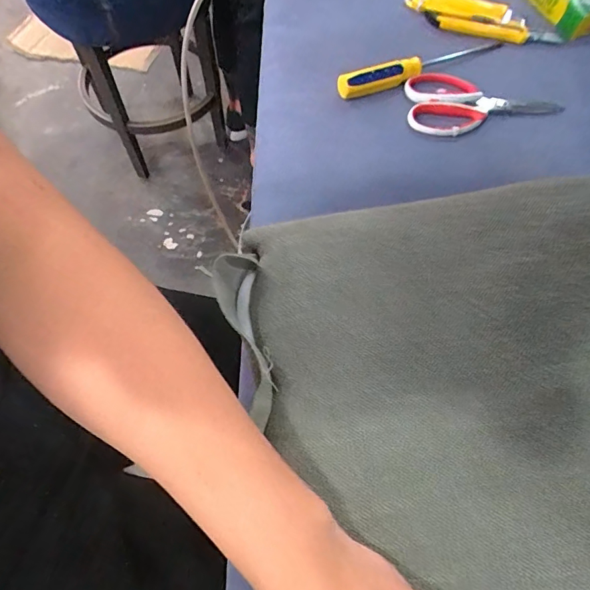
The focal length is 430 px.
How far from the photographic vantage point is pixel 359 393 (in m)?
0.316

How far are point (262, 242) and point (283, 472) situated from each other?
0.625ft

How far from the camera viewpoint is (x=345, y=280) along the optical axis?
0.345 metres

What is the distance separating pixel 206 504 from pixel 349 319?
0.164 meters

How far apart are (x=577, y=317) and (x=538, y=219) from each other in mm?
87

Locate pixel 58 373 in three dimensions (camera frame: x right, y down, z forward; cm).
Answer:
(-13.5, 4.4, 24.2)

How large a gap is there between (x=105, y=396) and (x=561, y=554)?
30.0cm

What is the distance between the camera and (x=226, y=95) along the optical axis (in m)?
1.481

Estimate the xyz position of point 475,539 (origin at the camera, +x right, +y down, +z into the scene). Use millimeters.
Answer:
(118, 161, 279)

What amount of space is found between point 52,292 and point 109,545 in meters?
0.294

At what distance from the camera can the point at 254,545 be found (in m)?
0.235

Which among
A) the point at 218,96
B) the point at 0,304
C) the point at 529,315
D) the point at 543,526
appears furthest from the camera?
the point at 218,96

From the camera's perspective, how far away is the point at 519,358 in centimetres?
31.8

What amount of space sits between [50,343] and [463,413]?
27.3cm

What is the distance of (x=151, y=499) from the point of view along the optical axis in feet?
1.382

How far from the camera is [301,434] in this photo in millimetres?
312

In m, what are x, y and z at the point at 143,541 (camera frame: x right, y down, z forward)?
(-0.146, 0.237, 0.409)

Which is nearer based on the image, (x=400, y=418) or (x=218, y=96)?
(x=400, y=418)

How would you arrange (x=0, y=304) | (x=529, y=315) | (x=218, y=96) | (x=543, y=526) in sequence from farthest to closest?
1. (x=218, y=96)
2. (x=529, y=315)
3. (x=543, y=526)
4. (x=0, y=304)

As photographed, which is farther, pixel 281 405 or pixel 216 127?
pixel 216 127

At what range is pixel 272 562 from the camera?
0.764 ft

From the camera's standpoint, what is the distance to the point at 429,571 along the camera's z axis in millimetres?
274

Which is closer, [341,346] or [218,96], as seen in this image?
[341,346]
